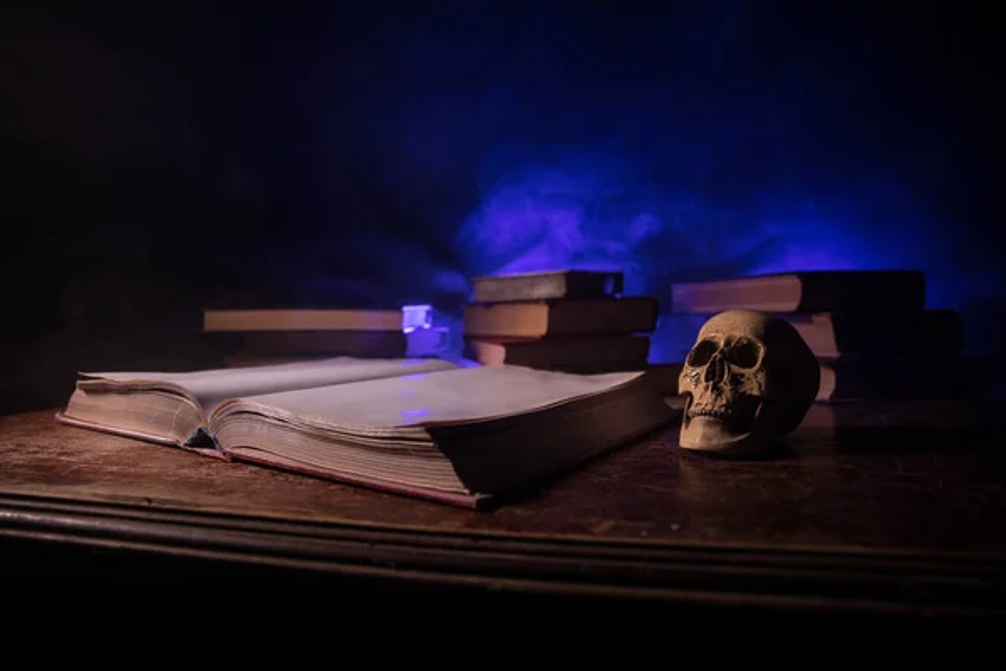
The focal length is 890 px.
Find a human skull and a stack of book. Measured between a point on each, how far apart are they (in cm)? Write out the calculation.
Human skull: pixel (745, 383), depth ≈ 55.5 cm
Stack of book: pixel (852, 327), depth ≈ 80.2 cm
Offset across the image ≈ 16.8 cm
Depth offset = 80.2 - 55.5 = 24.7 cm
Straight-line distance = √(offset across the image² + depth offset²) = √(16.8² + 24.7²) = 29.9 cm
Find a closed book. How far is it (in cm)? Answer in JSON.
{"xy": [807, 291], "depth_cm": 79.5}
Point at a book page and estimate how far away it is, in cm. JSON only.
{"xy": [430, 396], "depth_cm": 57.7}
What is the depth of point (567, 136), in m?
1.05
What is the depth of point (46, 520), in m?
0.46
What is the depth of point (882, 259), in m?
0.99
